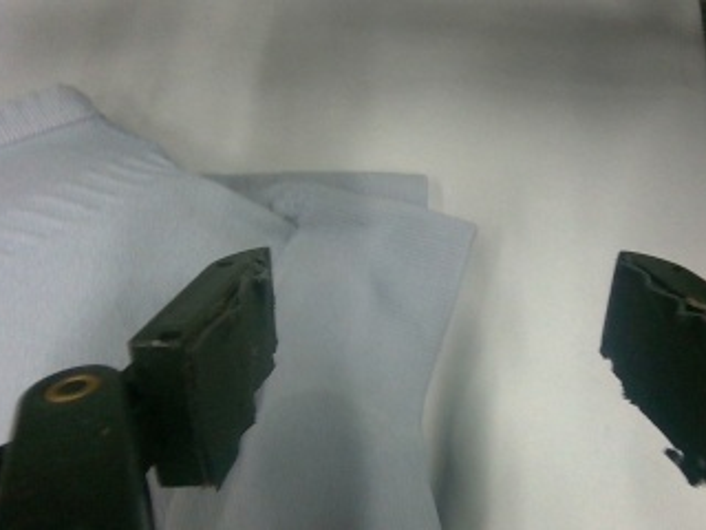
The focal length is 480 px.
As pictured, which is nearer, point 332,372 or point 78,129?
point 332,372

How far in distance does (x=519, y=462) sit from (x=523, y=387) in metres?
0.02

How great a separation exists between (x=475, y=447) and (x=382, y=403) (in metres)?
0.03

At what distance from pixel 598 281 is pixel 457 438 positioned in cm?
7.5

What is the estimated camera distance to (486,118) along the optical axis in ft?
0.62

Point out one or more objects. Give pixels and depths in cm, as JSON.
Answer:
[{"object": "cloth", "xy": [71, 221], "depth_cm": 18.3}]

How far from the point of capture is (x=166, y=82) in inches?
8.43

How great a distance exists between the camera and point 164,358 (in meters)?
0.07

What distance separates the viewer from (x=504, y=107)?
7.52 inches

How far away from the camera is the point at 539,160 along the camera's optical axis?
18.2 centimetres

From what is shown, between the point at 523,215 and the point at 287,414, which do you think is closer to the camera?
the point at 287,414

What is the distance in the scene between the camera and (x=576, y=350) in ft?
0.52

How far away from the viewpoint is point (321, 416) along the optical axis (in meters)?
0.15

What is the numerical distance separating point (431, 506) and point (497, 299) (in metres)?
0.07

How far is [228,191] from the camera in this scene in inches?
7.28

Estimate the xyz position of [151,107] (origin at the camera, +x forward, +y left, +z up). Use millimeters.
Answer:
(211, 85, 67)

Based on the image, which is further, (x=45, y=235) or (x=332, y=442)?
(x=45, y=235)

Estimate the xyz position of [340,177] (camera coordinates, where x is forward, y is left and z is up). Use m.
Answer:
(0.187, 0.004, 0.034)
